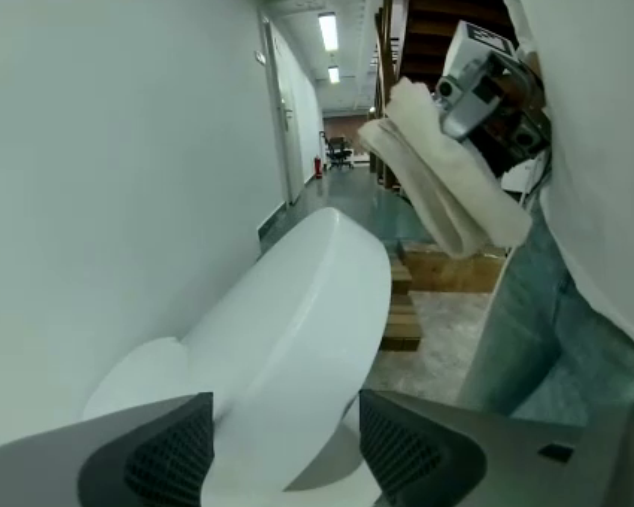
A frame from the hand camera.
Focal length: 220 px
> Give me the difference in range between point (348, 157) and point (416, 240), the first being farther. Answer in a sentence.
Point (348, 157) is farther from the camera than point (416, 240) by 4139 millimetres.
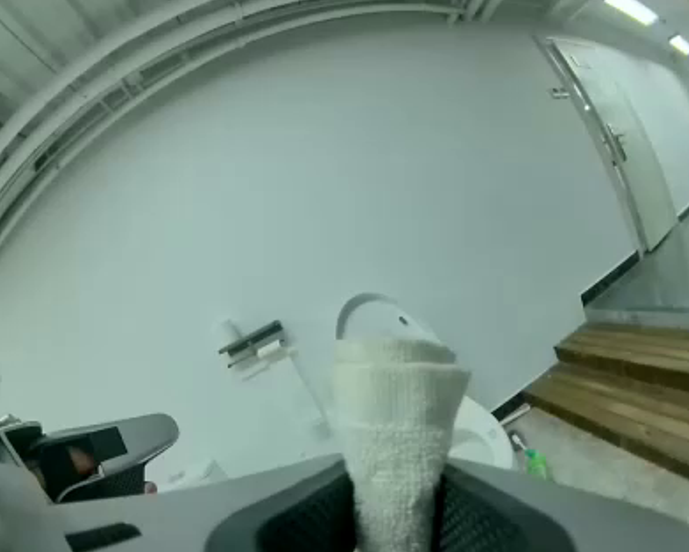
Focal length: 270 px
> Give me the difference in range between point (184, 413) and point (294, 489), the first being farther. Answer in a sentence.
Point (184, 413) is farther from the camera than point (294, 489) by 1085 millimetres.
